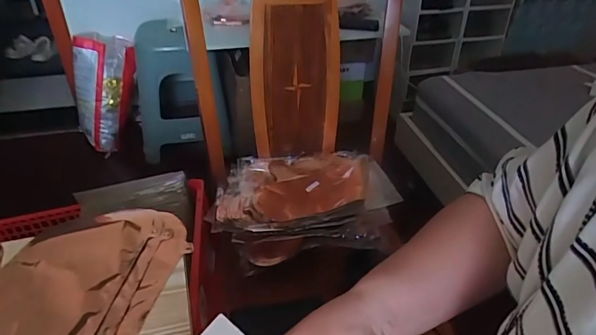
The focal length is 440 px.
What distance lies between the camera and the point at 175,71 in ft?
6.428

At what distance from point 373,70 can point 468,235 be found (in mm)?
2373

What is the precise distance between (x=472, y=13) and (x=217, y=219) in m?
2.098

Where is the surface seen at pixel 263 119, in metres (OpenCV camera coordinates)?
(-0.082, -0.114, 1.029)

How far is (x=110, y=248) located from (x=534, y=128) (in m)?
2.006

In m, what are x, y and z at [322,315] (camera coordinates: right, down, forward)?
(0.018, 0.109, 0.321)

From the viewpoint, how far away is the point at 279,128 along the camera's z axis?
3.362 ft

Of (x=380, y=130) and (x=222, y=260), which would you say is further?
(x=380, y=130)

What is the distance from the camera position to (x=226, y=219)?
815 mm

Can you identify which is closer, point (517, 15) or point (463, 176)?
point (463, 176)

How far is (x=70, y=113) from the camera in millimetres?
2428

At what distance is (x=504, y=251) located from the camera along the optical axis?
379mm

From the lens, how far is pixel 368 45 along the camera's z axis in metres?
2.400

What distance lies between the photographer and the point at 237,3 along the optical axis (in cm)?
241.4

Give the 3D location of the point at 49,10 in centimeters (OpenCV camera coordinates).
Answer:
(-100.0, -63.1, 175.7)

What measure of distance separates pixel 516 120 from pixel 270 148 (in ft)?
4.584

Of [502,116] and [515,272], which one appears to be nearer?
[515,272]

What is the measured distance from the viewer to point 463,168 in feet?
6.609

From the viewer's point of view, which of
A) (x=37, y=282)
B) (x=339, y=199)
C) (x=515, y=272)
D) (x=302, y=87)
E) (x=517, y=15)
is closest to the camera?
(x=515, y=272)

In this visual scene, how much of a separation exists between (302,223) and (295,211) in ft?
0.108

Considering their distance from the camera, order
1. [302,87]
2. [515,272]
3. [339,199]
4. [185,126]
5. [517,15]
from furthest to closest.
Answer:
[517,15] → [185,126] → [302,87] → [339,199] → [515,272]

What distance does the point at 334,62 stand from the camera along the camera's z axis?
38.90 inches

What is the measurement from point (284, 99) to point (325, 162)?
0.166 meters
